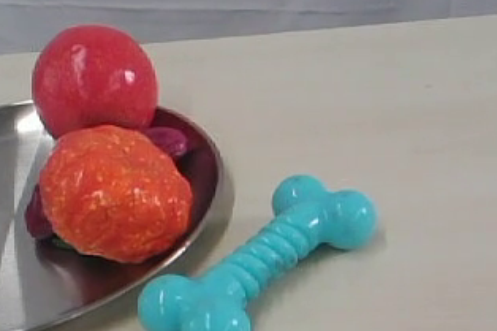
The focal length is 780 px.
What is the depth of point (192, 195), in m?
0.431
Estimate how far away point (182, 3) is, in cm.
108.1
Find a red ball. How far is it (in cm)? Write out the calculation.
Pixel: (94, 75)
Edges: (31, 85), (154, 72)
Size in the image = √((154 - 31)² + (85 - 72)²) = 124 px
True size ≈ 7.9 cm
Depth = focal length · true size / size in the image = 780 · 7.9 / 124 = 49.7 cm
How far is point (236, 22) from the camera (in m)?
1.090
